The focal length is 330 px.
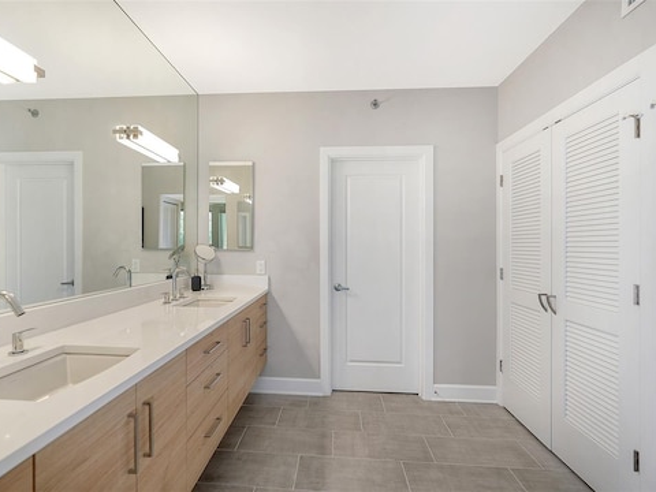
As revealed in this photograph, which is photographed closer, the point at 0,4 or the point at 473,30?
the point at 0,4

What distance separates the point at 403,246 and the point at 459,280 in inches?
20.7

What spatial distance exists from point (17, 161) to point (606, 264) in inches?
104

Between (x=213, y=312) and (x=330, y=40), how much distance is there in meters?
1.84

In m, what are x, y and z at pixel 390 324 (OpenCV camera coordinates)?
(0.53, 0.69, 2.92)

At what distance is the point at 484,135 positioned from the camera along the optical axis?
280 centimetres

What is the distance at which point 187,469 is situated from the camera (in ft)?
4.28

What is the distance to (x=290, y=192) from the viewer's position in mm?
2802

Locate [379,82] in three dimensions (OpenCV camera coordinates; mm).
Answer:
(399, -1314, 2680)

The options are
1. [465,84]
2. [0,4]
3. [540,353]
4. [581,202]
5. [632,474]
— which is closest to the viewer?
[0,4]

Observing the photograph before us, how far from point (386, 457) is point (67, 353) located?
179cm

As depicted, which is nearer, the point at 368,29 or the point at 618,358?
the point at 618,358

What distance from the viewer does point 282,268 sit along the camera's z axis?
280 cm

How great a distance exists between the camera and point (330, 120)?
9.24 ft

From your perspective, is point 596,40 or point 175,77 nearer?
point 596,40

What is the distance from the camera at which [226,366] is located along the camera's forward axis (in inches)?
70.0

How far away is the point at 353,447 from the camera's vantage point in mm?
2083

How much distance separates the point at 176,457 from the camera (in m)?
1.21

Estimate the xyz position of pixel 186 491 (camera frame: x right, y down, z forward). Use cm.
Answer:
(-58, 99, 129)

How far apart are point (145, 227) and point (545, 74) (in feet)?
9.06

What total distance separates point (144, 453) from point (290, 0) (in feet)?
7.09

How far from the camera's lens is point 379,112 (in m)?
2.82

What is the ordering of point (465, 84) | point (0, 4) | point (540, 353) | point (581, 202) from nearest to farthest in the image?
point (0, 4) → point (581, 202) → point (540, 353) → point (465, 84)
